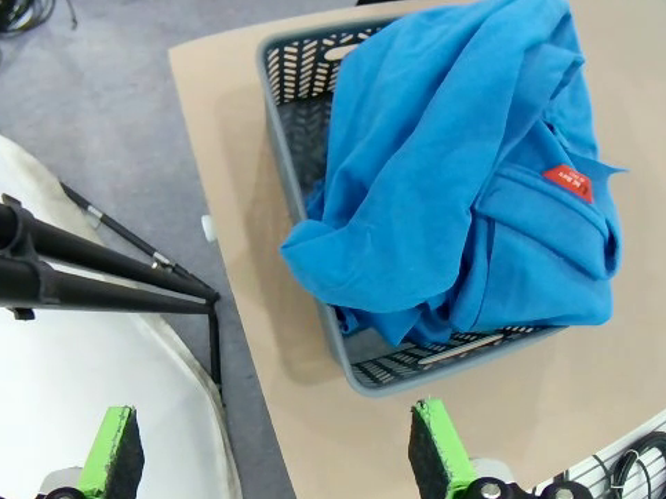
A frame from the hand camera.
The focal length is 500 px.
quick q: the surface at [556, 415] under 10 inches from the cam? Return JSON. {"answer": false}
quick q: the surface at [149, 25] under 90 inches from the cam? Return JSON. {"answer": true}
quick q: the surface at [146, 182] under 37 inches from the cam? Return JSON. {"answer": false}
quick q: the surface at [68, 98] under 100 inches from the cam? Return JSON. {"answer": true}
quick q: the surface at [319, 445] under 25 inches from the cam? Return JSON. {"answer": true}
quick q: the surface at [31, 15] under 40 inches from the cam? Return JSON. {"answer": false}
